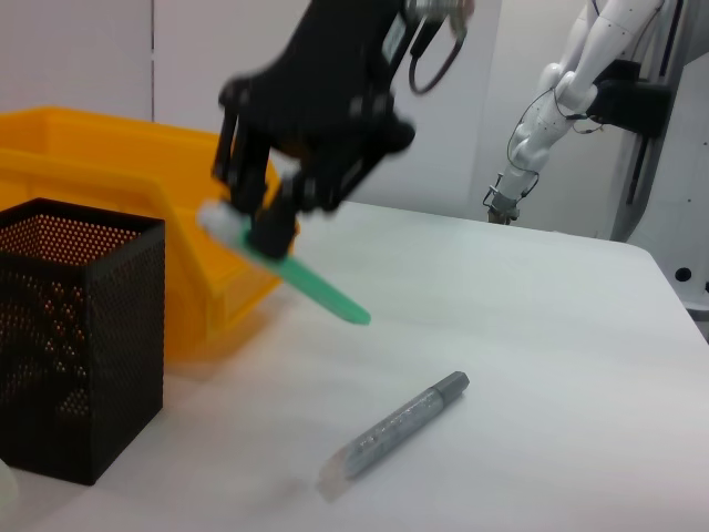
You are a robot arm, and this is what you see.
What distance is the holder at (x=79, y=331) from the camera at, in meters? 0.284 m
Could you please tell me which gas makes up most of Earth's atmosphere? Nitrogen
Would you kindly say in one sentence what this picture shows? The picture shows a dark robotic gripper holding a green, pen-like object over a white table with a grey marker-like object, a black mesh container and a yellow-orange bin.
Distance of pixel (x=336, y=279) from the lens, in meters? 0.576 m
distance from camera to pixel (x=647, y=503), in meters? 0.339 m
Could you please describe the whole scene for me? A black robotic gripper holds a green, pen-like object with a pale end above a white table, where a grey marker-like object is lying. On the left are a black mesh container and a yellow-orange plastic bin. A white robotic arm is visible in the background at the upper right.
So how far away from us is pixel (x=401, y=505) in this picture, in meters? 0.320 m
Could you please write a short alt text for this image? Robotic gripper holding a green pen-like object above a white table.
